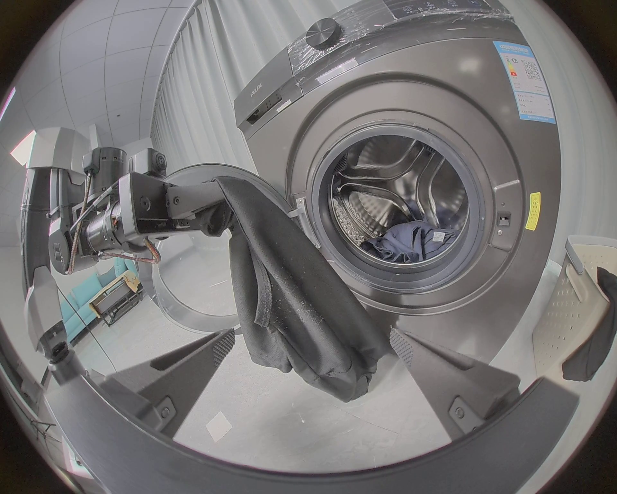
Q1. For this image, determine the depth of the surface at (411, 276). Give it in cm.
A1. Depth: 33.4 cm.

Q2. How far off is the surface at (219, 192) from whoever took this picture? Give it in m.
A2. 0.130 m.

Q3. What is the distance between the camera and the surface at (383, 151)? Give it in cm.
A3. 46.5 cm from the camera.

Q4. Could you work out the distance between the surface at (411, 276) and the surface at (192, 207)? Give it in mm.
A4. Approximately 402 mm.

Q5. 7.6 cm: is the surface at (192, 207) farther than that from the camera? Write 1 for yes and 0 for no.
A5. 1

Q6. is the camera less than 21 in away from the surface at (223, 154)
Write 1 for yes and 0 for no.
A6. 0

